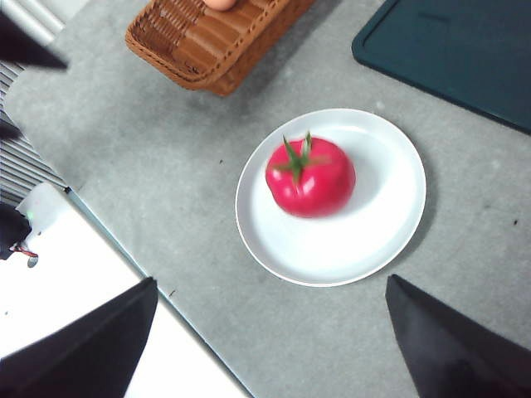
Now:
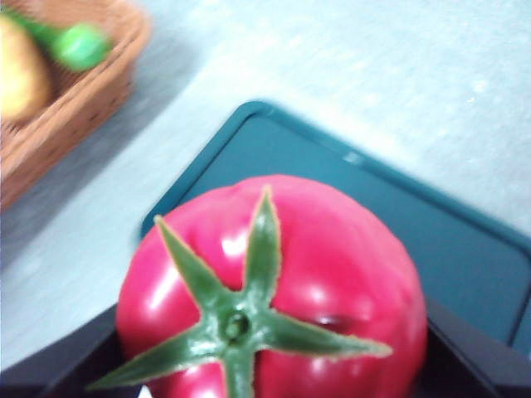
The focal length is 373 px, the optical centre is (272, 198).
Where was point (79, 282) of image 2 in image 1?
[316, 78]
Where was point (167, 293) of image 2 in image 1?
moved
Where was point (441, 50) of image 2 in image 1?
out of view
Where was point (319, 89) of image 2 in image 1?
out of view
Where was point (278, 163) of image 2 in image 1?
out of view
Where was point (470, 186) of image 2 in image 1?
out of view
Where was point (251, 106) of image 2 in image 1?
out of view
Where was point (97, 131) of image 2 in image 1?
out of view
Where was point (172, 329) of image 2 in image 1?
moved
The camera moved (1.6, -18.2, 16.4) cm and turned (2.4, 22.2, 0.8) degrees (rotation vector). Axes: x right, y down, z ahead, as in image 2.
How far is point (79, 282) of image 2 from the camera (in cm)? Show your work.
Same point in image 1: (316, 78)
Lens distortion: small
Without the rotation = (316, 78) rotated by (-2.4, -22.2, -0.8) degrees = (167, 92)
Disparity in y = 92 − 282 = -190 px
Pixels from centre = 92 − 198 = -106 px
Depth = (focal length × move down − pixels from centre × move ahead) / disparity = (373 × (-18.2) − (-106) × 16.4) / (-190) = (-6788.6 − (-1738.4)) / (-190) = -5050.2 / (-190) = 26.6 cm
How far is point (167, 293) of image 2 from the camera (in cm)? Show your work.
Same point in image 1: it moved, so can't triangulate
Depth by eye ≈ 7.6 cm
